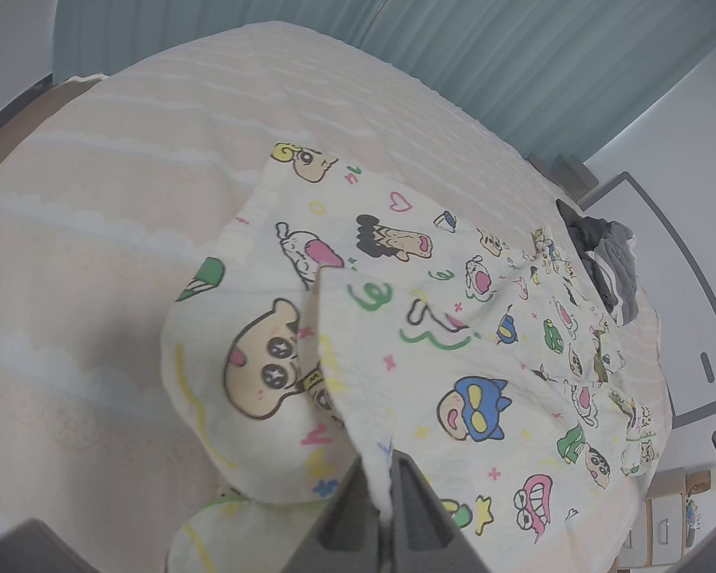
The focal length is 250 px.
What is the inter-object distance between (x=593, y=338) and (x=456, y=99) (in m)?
1.387

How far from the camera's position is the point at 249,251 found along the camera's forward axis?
0.130 meters

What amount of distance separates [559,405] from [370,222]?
0.196m

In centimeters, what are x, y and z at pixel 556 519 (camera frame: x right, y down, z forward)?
(12.8, 15.0, 9.2)

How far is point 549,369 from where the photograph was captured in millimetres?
203

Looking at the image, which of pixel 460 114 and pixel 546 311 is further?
pixel 460 114

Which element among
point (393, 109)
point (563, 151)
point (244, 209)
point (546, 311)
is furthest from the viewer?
point (563, 151)

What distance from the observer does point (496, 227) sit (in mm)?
323

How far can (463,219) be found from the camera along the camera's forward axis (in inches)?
11.10

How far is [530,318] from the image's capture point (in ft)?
0.738

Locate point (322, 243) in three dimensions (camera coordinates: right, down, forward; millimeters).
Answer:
(-22, -27, 159)

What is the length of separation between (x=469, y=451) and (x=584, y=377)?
0.270 metres

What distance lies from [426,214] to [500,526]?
237mm

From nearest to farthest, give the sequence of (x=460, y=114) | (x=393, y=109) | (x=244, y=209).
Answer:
(x=244, y=209) → (x=393, y=109) → (x=460, y=114)

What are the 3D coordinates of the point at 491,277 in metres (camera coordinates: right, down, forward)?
(0.126, -0.011, 0.224)

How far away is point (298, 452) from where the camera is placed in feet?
0.254

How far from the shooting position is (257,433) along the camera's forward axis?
7.5 cm

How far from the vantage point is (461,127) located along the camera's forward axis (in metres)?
0.663

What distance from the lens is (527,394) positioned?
0.426 feet

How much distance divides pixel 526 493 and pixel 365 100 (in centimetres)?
53.0

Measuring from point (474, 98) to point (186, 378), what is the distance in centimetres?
163.7

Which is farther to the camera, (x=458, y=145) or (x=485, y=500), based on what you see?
(x=458, y=145)

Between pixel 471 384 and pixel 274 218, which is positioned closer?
pixel 471 384
